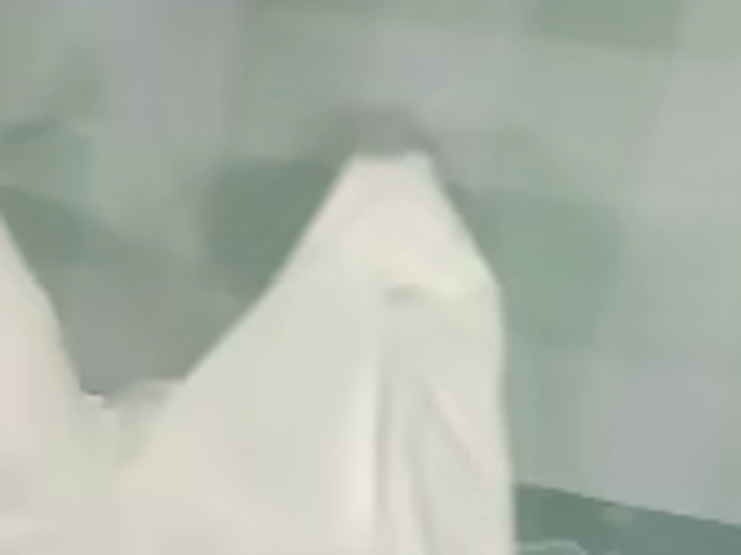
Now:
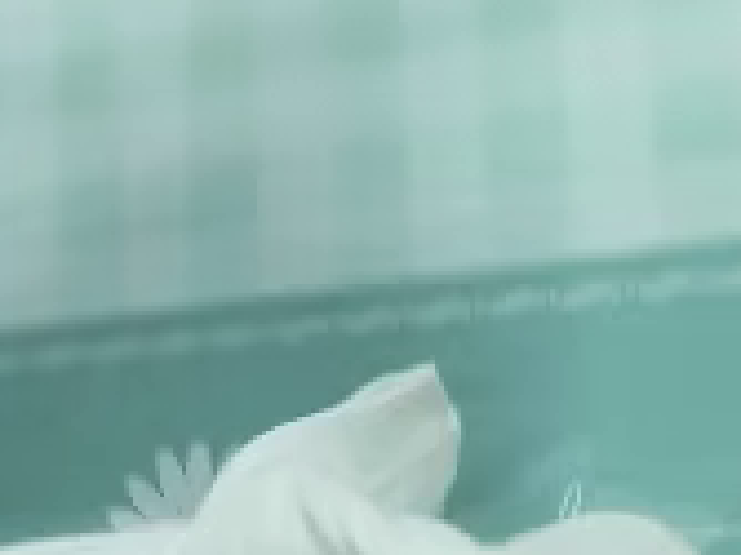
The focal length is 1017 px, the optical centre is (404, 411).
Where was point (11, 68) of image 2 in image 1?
out of view
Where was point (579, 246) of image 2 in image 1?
[554, 476]
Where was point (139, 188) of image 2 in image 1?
out of view
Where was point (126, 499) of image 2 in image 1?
out of view
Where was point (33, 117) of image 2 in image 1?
out of view
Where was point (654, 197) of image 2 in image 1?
[694, 434]
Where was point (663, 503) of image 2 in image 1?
out of view
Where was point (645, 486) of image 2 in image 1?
out of view
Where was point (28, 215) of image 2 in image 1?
out of view
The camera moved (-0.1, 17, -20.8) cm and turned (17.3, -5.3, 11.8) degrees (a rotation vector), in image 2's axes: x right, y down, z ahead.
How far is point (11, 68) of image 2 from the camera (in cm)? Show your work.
In image 1: out of view, so can't triangulate
Depth ≈ 57.5 cm
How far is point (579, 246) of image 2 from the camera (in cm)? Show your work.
In image 1: (554, 476)
Lens distortion: small
Without the rotation = (554, 476) rotated by (-17.3, 5.3, -11.8) degrees = (709, 757)
Parallax in y = 757 − 246 = 511 px
Pixels from centre = 757 − 411 = 346 px
Depth = (focal length × move down − pixels from centre × move ahead) ÷ parallax = (1017 × 17 − 346 × (-20.8)) ÷ 511 = (17289 − (-7196.8)) ÷ 511 = 24485.8 ÷ 511 = 47.9 cm
